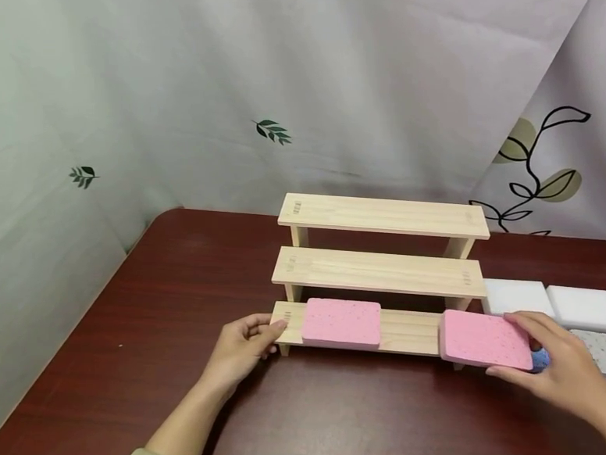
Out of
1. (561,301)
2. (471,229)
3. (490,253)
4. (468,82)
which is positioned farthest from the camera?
(490,253)

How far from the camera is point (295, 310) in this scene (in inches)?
21.37

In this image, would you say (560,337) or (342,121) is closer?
(560,337)

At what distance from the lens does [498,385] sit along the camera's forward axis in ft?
1.593

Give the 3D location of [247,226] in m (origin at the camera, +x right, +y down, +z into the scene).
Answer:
(-0.112, -0.003, 0.764)

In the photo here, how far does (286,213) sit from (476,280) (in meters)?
0.291

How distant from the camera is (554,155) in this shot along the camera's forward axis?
0.518 metres

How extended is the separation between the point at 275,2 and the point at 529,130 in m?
0.408

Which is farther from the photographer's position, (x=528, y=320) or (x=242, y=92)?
(x=242, y=92)

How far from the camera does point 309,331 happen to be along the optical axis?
497 mm

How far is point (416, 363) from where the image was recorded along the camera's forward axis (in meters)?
0.521

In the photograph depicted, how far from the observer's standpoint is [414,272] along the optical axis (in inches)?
19.71

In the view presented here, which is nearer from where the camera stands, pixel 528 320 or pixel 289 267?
pixel 528 320

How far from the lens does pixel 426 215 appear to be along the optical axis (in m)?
0.516

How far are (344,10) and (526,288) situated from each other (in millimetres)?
537

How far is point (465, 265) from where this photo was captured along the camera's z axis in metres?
0.502

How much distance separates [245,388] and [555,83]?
0.631m

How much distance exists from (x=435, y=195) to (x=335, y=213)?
22.5cm

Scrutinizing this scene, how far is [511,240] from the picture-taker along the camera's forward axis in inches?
26.37

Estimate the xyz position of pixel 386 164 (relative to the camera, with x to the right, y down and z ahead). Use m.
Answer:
(0.143, -0.120, 0.599)

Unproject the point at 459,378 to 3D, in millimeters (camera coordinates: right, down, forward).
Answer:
(222, 238, 500)

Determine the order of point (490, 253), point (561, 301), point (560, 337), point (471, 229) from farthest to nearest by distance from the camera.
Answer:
point (490, 253)
point (561, 301)
point (471, 229)
point (560, 337)

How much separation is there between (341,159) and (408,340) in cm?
33.5
